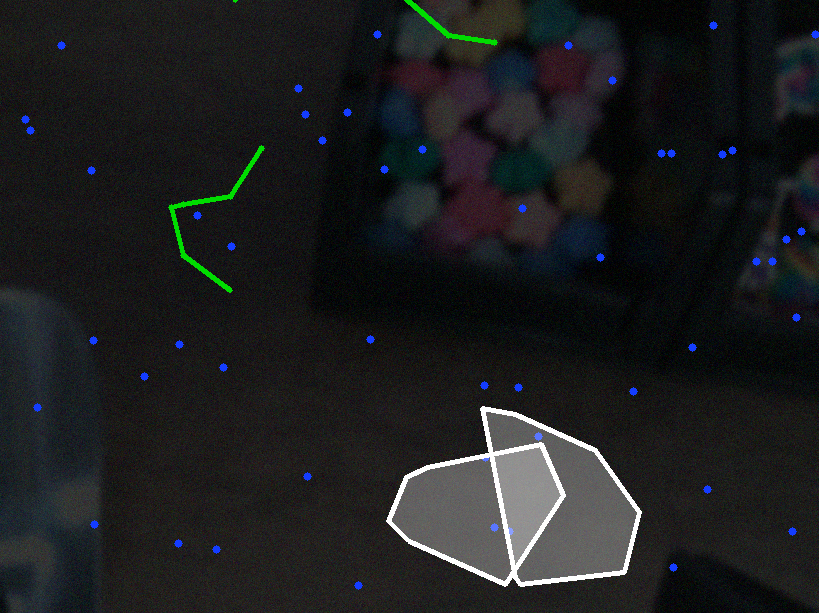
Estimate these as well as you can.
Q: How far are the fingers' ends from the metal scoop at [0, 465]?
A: 16.5 cm
